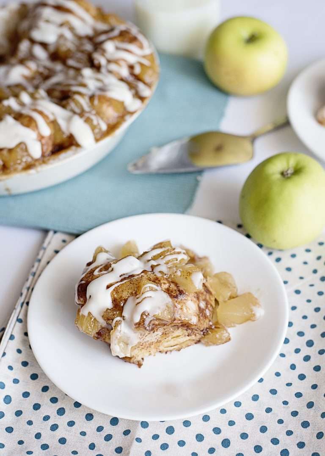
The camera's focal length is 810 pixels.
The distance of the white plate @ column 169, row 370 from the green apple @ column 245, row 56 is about 35cm.
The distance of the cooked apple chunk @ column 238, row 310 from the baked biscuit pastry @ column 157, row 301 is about 8cm.
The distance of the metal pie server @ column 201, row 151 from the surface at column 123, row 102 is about 8cm.
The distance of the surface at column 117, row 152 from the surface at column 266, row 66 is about 17cm.
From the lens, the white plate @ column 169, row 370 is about 59cm away.
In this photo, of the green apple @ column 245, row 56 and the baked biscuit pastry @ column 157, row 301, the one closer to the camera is the baked biscuit pastry.
